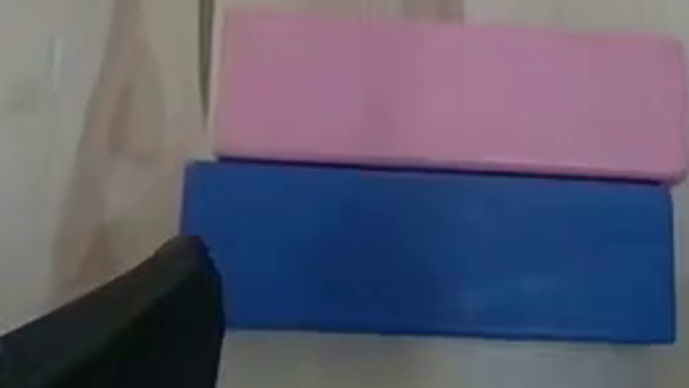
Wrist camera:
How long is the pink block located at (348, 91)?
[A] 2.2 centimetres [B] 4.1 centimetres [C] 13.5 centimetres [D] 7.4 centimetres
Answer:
D
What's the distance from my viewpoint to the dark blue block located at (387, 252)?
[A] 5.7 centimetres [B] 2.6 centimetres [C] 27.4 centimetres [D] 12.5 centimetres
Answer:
D
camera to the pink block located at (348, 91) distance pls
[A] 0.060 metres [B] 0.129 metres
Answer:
B
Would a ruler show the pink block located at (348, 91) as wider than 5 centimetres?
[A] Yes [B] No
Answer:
B
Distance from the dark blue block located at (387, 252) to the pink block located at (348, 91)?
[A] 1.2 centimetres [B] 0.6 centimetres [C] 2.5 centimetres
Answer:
C
